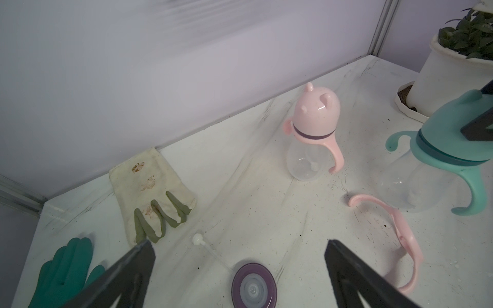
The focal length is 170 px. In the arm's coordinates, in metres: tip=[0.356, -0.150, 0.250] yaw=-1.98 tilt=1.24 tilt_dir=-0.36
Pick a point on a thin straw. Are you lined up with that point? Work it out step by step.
Thin straw: at (206, 245)
Spot straight below the gripper: (264, 298)
Error right in the picture ≈ -0.104 m
Error up in the picture ≈ 0.076 m
Picture right, in the arm's axes = (cos(yaw), sin(yaw)) = (cos(-1.98), sin(-1.98)) = (-0.398, -0.917)
Picture up, in the arm's axes = (-sin(yaw), cos(yaw)) = (0.917, -0.398)
Move = error right × picture right + error up × picture up = -0.104 × (-0.398, -0.917) + 0.076 × (0.917, -0.398) = (0.111, 0.065) m
Target = tip + move = (0.356, -0.150) + (0.111, 0.065) = (0.467, -0.085) m
Distance to move = √(0.111² + 0.065²) = 0.129 m
Lined up (within 0.02 m)? 0.129 ≥ 0.02, so no
